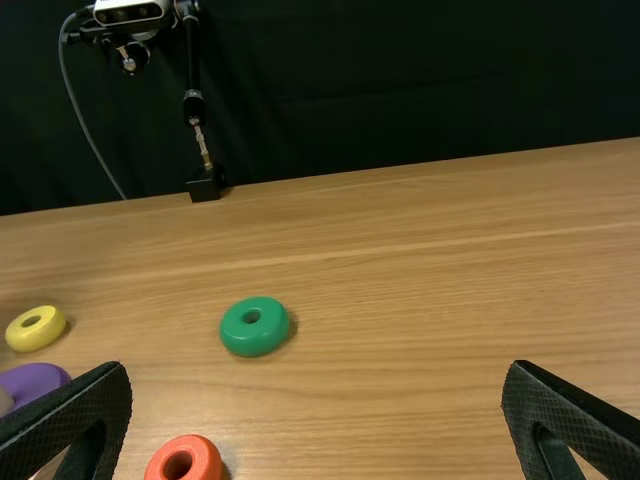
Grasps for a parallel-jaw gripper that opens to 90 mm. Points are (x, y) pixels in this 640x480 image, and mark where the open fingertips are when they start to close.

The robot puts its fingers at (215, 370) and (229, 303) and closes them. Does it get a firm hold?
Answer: No

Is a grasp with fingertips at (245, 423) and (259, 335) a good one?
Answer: No

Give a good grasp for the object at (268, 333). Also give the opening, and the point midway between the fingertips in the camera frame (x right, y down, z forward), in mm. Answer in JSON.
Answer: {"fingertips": [[210, 347], [300, 316]], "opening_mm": 79, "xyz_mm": [-48, 76, 329]}

